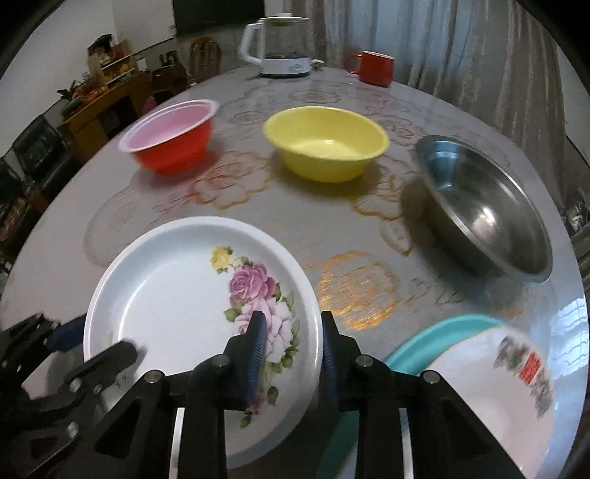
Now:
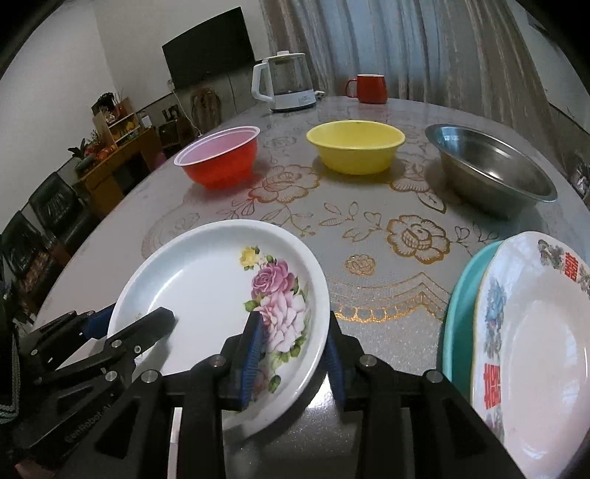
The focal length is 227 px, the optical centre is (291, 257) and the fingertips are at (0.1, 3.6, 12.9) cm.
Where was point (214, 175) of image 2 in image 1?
[158, 161]
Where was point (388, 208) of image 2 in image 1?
[336, 238]
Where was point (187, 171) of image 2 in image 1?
[131, 155]
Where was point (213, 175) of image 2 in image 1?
[158, 161]
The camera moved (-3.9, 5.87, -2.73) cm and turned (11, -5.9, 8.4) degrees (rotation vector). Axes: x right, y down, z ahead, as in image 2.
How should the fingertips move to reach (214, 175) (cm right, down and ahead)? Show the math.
In image 1: (158, 161)
Lens distortion: significant, but it mostly cancels in the depth
With the camera's turn undone = (158, 161) rotated by (-11, 5.9, -8.4) degrees = (185, 229)
Shift in y = 229 − 175 = 54 px
Pixels from centre = 229 − 257 = -28 px
Depth = (focal length × move down − pixels from centre × move ahead) / shift = (227 × 5.87 − (-28) × (-2.73)) / 54 = (1332.49 − 76.44) / 54 = 1256.05 / 54 = 23.3 cm
Right of the camera ≈ -8.7 cm
Down from the camera ≈ -9.3 cm
Offset = (right, down, depth) − fingertips = (-8.7, -9.3, 23.3) − (0.1, 3.6, 12.9) = (-8.8, -12.9, 10.4) cm
If I closed now, would that point be between the fingertips? no
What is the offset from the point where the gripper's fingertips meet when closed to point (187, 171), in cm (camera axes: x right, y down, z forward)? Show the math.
In image 1: (131, 155)
Lens distortion: too large to triangulate
Depth by eye ≈ 23.4 cm
Right of the camera ≈ -12.3 cm
Down from the camera ≈ -10.2 cm
Offset = (right, down, depth) − fingertips = (-12.3, -10.2, 23.4) − (0.1, 3.6, 12.9) = (-12.4, -13.8, 10.5) cm
If I closed now, would that point be between the fingertips? no
